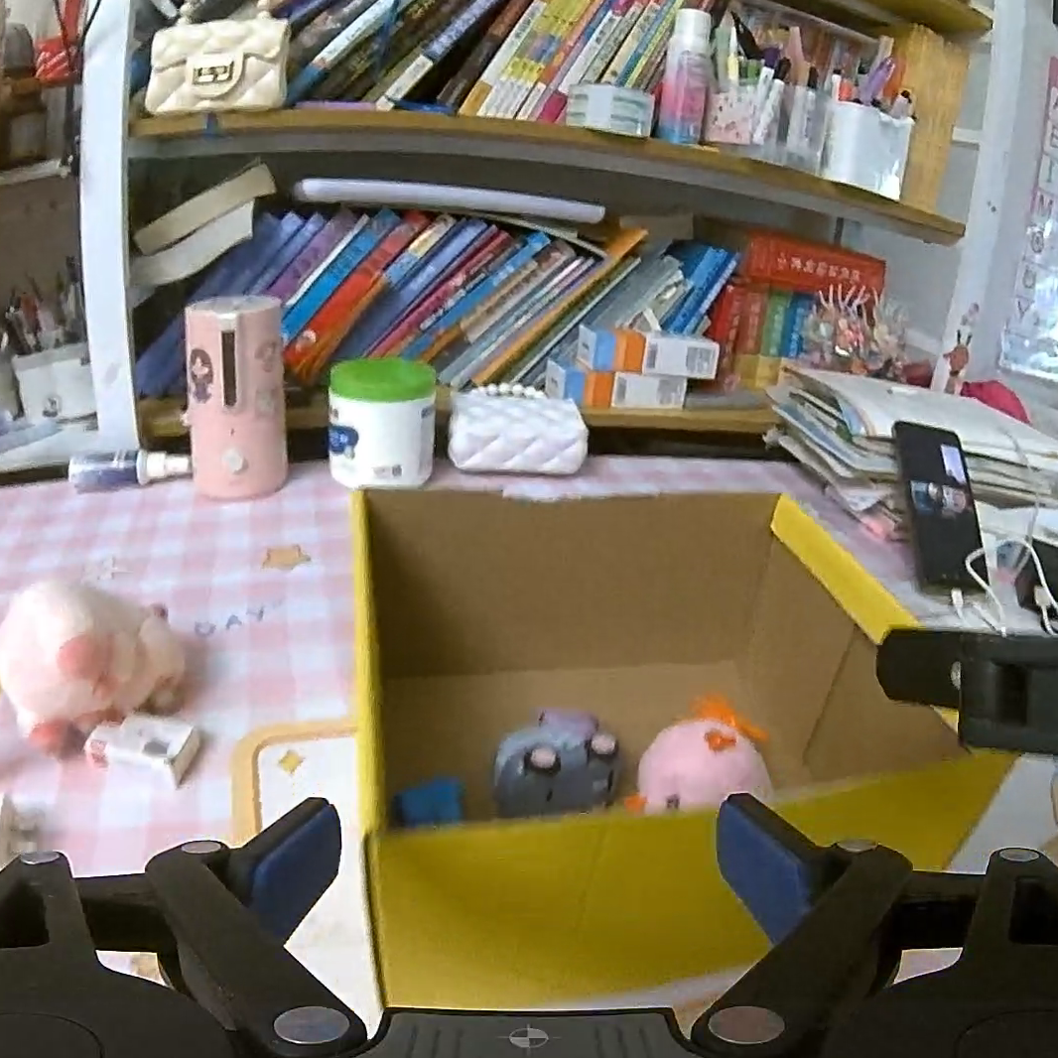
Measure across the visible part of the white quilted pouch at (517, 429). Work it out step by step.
Actual size ≈ 12.6 cm
Edge pixels: (447, 427), (587, 432)
Size in the image = √((587 - 447)² + (432 - 427)²) = 140 px
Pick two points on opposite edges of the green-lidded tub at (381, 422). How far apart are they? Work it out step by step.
Actual size ≈ 9.0 cm
Edge pixels: (329, 423), (435, 423)
Size in the image = 435 - 329 = 106 px
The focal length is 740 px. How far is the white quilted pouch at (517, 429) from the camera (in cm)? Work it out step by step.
Depth = focal length · actual size / size in the image = 740 · 12.6 / 140 = 66.6 cm
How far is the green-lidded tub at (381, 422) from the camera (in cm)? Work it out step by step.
Depth = focal length · actual size / size in the image = 740 · 9.0 / 106 = 62.8 cm
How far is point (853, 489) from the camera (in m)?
0.66
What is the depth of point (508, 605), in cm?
41.0
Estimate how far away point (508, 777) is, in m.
0.32
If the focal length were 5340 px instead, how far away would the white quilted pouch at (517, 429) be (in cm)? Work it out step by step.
Depth = focal length · actual size / size in the image = 5340 · 12.6 / 140 = 480.6 cm
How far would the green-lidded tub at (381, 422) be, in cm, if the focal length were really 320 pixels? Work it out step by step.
Depth = focal length · actual size / size in the image = 320 · 9.0 / 106 = 27.2 cm
